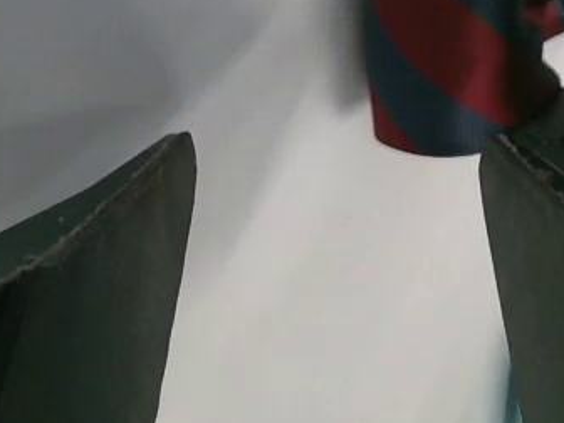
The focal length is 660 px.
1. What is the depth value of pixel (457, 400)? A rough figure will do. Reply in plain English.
Roughly 36 cm from the viewpoint.
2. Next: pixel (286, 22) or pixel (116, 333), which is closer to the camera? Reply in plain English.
That would be pixel (116, 333).
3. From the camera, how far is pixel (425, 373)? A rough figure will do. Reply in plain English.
Pixel (425, 373) sits about 32 cm away.
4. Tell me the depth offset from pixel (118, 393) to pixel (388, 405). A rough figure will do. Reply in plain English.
by 19 cm
